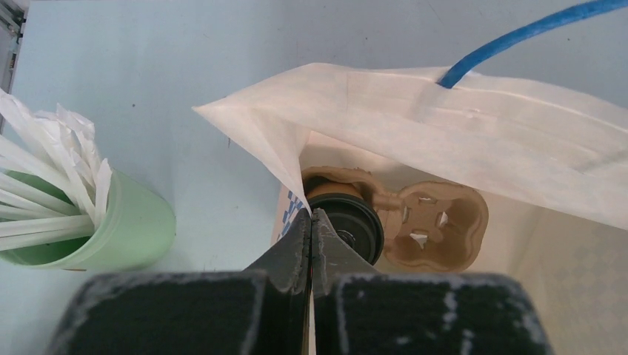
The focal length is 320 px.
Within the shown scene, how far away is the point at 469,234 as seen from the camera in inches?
13.83

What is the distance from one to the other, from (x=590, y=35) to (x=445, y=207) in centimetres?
49.3

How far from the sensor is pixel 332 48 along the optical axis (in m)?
0.523

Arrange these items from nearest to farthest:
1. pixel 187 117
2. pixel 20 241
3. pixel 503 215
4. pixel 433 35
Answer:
pixel 20 241 → pixel 503 215 → pixel 187 117 → pixel 433 35

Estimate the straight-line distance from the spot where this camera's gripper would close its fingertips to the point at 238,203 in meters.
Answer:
0.308

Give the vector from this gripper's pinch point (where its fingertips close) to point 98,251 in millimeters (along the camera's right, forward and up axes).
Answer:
(-194, 134, -48)

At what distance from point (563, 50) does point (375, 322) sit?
71.2cm

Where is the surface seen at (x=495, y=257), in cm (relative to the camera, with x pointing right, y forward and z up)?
(23.8, 41.8, -10.5)

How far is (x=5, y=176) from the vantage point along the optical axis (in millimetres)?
269

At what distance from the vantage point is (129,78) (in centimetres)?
48.6

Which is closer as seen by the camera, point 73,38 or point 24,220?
point 24,220

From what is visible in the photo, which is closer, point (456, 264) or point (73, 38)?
point (456, 264)

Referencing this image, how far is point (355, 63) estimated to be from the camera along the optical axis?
0.516 m

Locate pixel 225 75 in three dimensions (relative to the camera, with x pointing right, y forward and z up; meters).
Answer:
(-0.141, 0.497, 0.162)

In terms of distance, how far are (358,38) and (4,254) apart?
0.519 metres

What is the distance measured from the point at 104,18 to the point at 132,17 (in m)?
0.045

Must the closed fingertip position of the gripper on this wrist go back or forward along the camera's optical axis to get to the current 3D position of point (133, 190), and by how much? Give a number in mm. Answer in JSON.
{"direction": "forward", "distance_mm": 175}

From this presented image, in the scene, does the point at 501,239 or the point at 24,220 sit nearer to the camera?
the point at 24,220

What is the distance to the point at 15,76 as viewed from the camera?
1.562 ft

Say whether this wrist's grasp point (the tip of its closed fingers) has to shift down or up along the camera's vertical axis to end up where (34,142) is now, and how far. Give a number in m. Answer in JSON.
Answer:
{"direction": "up", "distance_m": 0.048}

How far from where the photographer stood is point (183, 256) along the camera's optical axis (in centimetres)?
41.4

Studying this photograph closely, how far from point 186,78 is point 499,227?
0.499 meters

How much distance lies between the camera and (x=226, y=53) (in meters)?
0.508

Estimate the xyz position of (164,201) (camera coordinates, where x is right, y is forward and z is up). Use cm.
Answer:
(-19.9, 41.5, -3.0)

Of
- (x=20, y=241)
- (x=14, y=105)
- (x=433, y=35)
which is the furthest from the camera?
(x=433, y=35)

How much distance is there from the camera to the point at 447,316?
0.102ft

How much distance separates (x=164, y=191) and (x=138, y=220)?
119mm
